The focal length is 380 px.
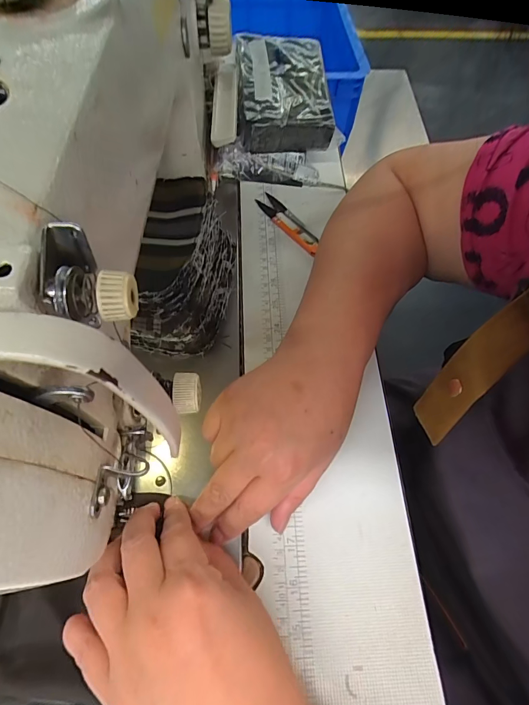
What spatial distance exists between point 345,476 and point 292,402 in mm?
92

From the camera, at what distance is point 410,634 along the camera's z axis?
0.253m

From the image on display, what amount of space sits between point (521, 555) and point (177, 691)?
21.4cm

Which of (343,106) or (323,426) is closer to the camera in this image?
(323,426)

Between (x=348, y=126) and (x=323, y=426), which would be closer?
(x=323, y=426)

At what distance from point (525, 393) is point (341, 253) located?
0.536 feet

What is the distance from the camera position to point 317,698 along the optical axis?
234mm

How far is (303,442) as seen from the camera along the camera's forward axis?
23.4cm

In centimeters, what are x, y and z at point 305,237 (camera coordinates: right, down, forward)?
(4.2, -11.8, 39.0)

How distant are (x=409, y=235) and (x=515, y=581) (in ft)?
0.840

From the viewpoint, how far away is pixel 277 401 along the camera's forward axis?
24.2cm

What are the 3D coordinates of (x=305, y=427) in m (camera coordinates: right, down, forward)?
(0.025, 0.047, 0.237)

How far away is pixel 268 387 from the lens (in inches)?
9.80

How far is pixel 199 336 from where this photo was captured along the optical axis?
311 millimetres

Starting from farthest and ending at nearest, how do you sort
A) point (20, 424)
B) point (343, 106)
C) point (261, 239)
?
1. point (343, 106)
2. point (261, 239)
3. point (20, 424)

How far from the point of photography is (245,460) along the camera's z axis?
23.7 cm

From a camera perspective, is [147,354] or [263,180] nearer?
[147,354]

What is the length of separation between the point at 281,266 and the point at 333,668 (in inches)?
12.58

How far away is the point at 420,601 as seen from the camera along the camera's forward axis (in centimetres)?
26.1

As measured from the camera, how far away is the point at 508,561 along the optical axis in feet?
0.803

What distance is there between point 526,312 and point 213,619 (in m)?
0.246

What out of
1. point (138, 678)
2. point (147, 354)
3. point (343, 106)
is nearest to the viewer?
point (138, 678)

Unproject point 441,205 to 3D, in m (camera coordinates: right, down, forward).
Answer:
(0.147, -0.122, 0.317)
